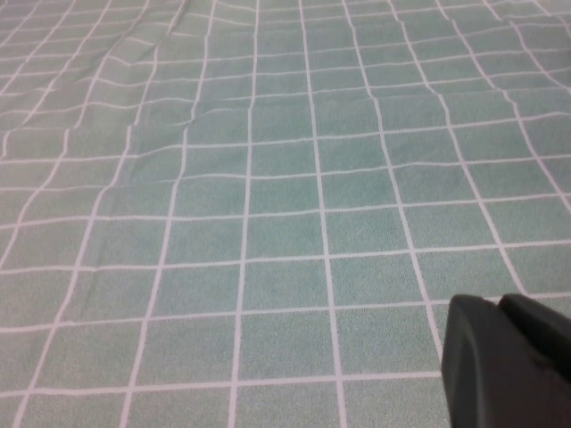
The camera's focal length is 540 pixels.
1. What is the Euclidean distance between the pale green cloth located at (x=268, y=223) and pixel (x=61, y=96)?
267 mm
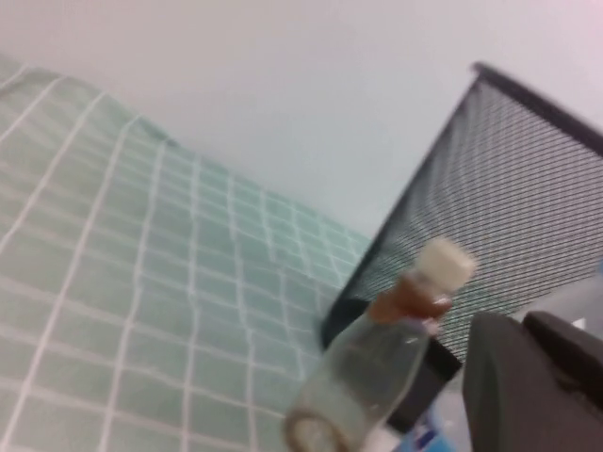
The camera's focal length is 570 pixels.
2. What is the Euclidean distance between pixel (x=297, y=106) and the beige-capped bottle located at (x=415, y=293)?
468 mm
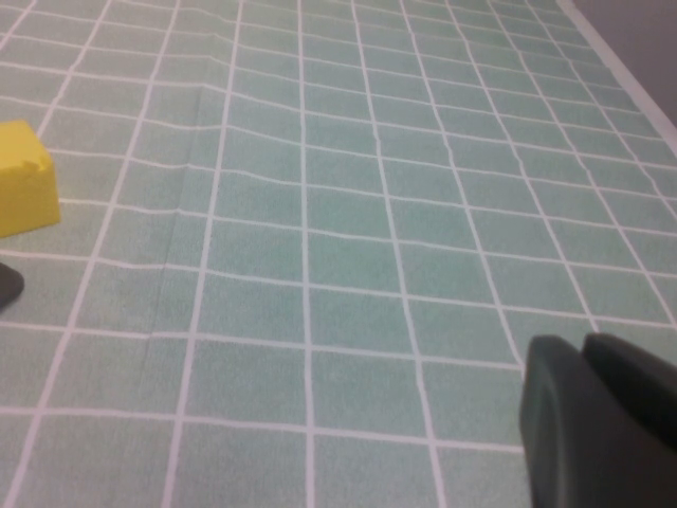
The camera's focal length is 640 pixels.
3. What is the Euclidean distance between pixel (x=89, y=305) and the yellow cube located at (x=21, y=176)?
66 mm
